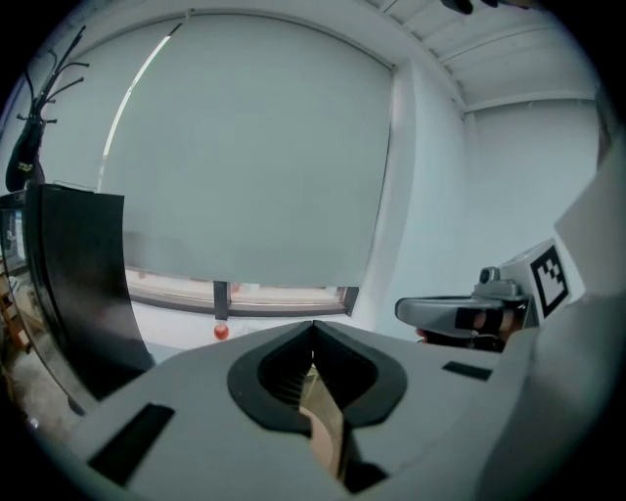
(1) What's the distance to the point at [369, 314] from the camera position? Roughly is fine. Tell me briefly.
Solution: Depth: 928 millimetres.
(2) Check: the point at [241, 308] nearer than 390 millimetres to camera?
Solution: nope
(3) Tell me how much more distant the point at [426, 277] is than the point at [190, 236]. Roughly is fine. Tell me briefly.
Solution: Roughly 386 millimetres.
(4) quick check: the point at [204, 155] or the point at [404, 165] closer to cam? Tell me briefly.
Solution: the point at [204, 155]
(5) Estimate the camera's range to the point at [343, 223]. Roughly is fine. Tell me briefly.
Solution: It's 837 millimetres away.
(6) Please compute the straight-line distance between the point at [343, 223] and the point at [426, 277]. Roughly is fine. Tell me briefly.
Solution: About 800 millimetres.
